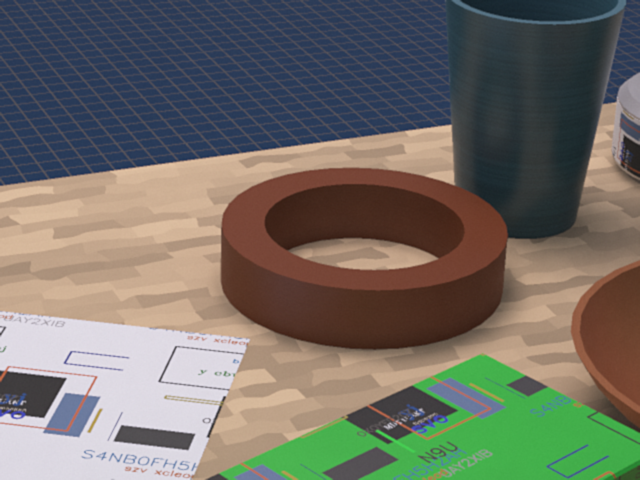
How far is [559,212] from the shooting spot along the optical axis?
783 millimetres

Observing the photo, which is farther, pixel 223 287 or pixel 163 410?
pixel 223 287

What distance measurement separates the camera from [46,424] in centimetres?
64.1

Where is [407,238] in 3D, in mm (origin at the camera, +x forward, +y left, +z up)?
(773, -35, 1)

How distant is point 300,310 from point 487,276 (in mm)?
71

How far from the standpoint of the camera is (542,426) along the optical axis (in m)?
0.508

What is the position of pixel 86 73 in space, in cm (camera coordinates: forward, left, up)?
(290.2, 34.9, 24.9)

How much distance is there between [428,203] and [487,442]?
10.62 inches

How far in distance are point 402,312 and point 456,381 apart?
0.164 metres

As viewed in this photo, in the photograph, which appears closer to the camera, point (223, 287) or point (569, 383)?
point (569, 383)

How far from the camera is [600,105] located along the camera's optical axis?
77.2 cm

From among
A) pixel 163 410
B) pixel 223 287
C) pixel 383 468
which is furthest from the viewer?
pixel 223 287

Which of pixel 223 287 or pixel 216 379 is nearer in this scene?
pixel 216 379

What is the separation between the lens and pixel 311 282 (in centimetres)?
68.9

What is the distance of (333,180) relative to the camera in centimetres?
77.1

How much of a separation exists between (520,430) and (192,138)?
7.239 feet

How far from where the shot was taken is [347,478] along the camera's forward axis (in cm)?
48.2

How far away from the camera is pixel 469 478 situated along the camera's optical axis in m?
0.484

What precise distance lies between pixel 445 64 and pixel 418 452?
2.526 meters

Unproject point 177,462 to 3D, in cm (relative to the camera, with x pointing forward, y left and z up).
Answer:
(62.3, 4.6, -7.2)

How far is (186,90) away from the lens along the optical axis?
285.5cm

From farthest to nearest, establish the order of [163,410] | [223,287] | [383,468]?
[223,287]
[163,410]
[383,468]

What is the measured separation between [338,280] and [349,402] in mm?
51
